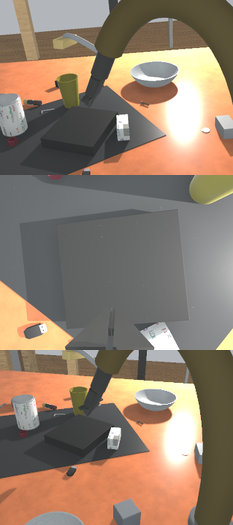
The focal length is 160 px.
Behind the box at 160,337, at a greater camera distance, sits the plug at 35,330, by 4.7 centimetres.
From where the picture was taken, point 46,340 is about 26.9 centimetres away.
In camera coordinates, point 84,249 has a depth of 22.9 centimetres.
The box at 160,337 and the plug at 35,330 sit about 20.1 centimetres from each other.
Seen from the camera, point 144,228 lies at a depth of 22.2 centimetres.
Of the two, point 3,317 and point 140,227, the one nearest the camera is point 140,227.
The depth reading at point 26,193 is 26.7 centimetres.
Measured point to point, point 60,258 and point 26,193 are 13.7 centimetres apart.
